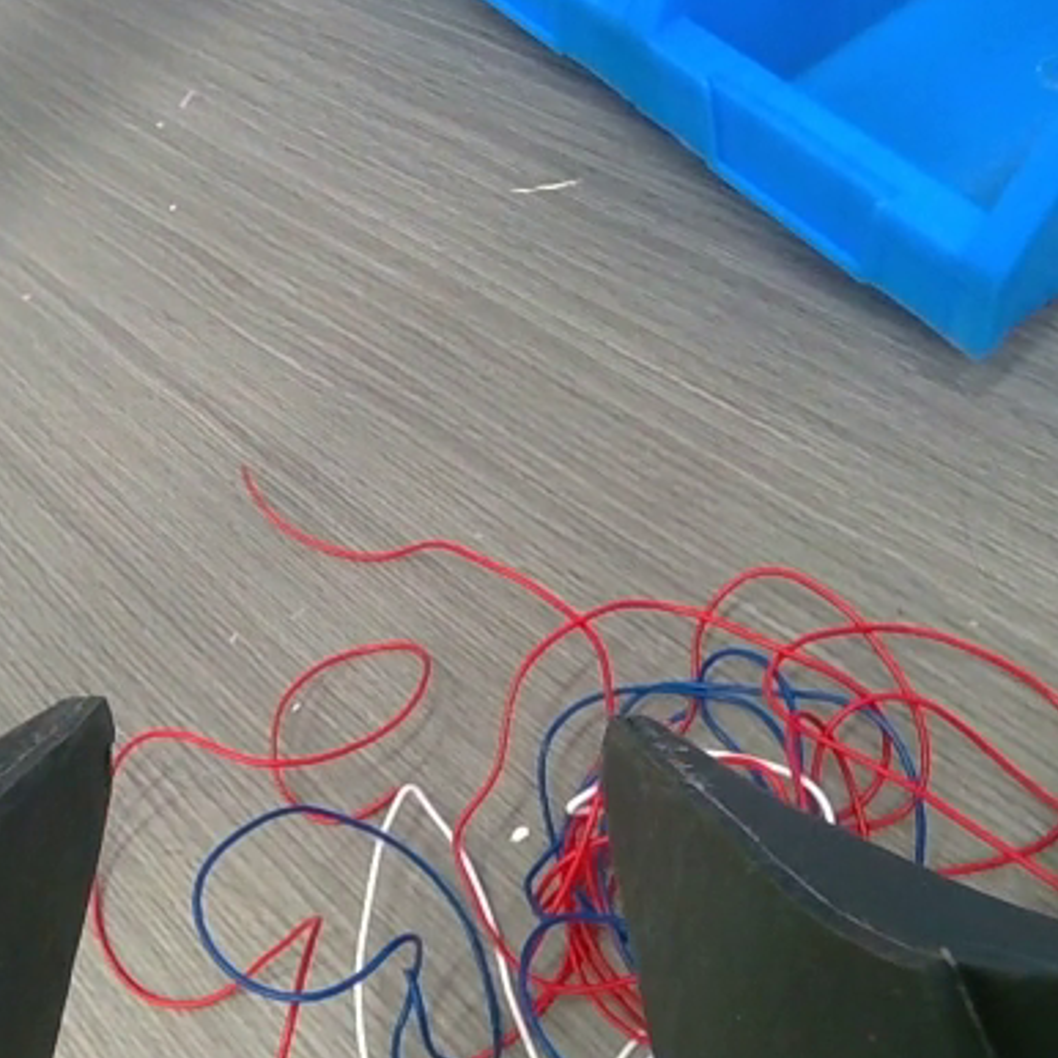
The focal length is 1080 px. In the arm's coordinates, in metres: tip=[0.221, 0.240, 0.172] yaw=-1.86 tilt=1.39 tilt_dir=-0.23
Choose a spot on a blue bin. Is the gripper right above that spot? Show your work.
Blue bin: pixel (990, 130)
Spot straight below the gripper: (536, 958)
Offset right in the picture ≈ 0.167 m
Offset up in the picture ≈ 0.249 m
Picture right, in the arm's axes = (cos(yaw), sin(yaw)) = (cos(-1.86), sin(-1.86)) = (-0.285, -0.958)
Picture up, in the arm's axes = (-sin(yaw), cos(yaw)) = (0.958, -0.285)
Move = offset right · picture right + offset up · picture up = 0.167 · (-0.285, -0.958) + 0.249 · (0.958, -0.285) = (0.191, -0.231) m
Goal = tip + move = (0.221, 0.240) + (0.191, -0.231) = (0.412, 0.009) m
Length of the move = √(0.191² + (-0.231)²) = 0.300 m
Lined up (within 0.02 m)? 0.300 ≥ 0.02, so no
